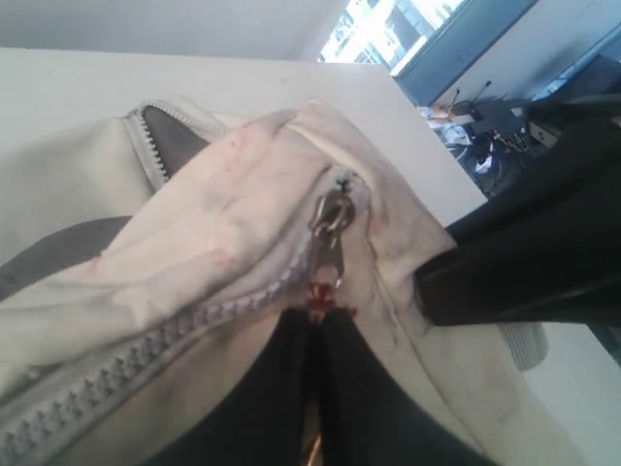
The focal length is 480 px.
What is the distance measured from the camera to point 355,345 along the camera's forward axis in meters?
0.10

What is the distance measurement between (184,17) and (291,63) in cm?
11.5

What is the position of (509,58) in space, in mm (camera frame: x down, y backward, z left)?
(-573, -1809, -754)

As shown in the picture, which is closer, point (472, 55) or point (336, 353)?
point (336, 353)

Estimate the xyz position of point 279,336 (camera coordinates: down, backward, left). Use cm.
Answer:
(2.6, -9.8, 0.6)

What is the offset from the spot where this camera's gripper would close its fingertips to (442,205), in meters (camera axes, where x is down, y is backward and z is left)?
(-0.038, -0.374, -0.137)

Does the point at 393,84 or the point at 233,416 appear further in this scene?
the point at 393,84

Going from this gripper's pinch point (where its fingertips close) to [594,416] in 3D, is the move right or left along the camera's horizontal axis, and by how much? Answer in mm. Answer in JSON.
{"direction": "right", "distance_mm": 249}

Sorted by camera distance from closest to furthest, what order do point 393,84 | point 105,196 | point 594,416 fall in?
point 105,196, point 594,416, point 393,84

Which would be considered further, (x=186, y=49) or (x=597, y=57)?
(x=597, y=57)

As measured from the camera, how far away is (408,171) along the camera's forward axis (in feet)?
1.64

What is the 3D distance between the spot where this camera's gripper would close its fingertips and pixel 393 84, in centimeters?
53.7

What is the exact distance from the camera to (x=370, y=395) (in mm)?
79

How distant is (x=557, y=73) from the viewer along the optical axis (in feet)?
7.38

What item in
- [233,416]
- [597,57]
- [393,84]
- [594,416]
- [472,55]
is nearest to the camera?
[233,416]

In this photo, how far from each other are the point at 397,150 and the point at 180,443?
1.552 feet

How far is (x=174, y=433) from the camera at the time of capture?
0.12m

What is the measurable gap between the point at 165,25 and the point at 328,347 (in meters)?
0.46

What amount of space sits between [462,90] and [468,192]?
1.40 meters

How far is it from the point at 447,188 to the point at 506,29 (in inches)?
51.10

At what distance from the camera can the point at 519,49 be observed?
179.4 cm

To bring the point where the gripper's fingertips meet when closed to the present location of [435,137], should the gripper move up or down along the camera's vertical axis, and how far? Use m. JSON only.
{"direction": "up", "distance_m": 0.122}

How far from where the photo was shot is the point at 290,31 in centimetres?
58.8

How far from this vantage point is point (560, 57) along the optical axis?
2.10 metres

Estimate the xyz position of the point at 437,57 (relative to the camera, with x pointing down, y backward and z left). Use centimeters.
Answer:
(-54.9, -171.7, -45.8)

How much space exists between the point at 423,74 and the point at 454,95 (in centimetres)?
15.1

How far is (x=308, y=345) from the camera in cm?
10.0
